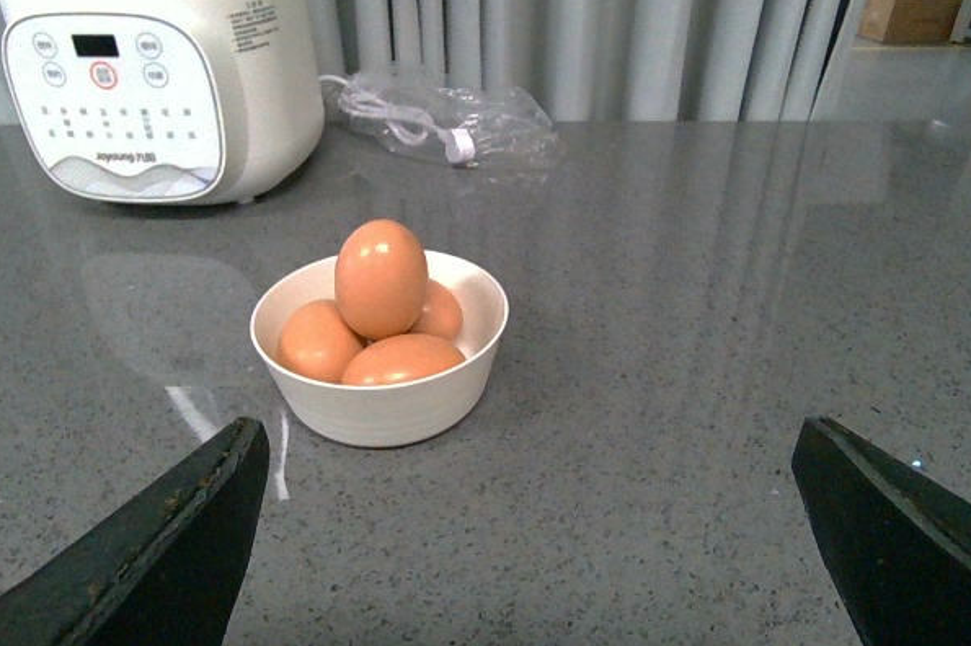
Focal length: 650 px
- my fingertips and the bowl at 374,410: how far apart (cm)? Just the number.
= 17.0
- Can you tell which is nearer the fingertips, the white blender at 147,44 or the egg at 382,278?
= egg
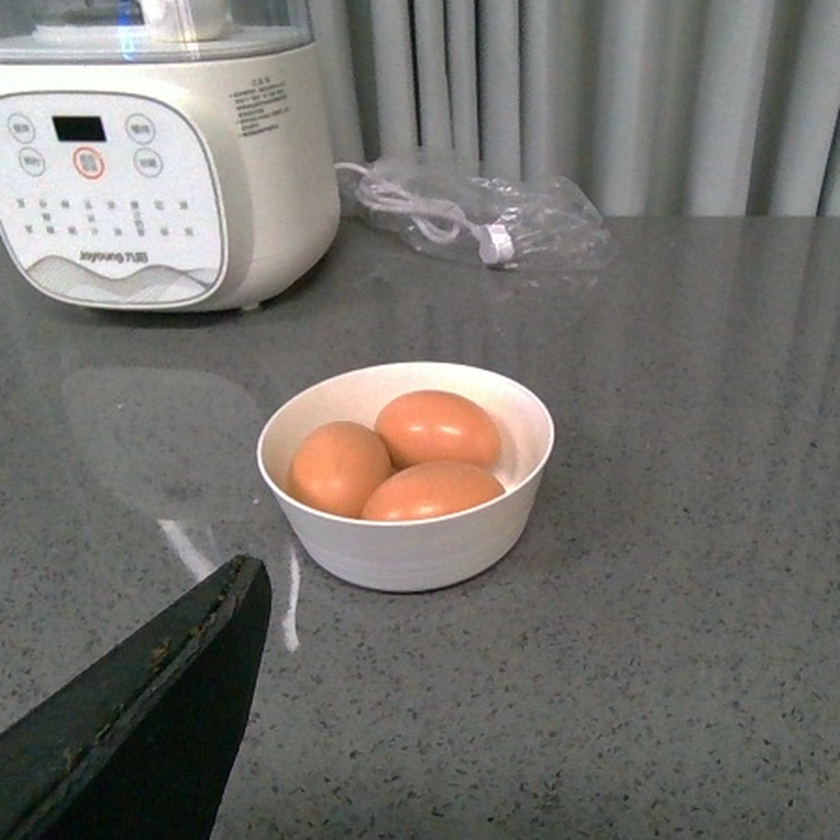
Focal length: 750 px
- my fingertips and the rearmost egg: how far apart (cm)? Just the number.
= 22.1
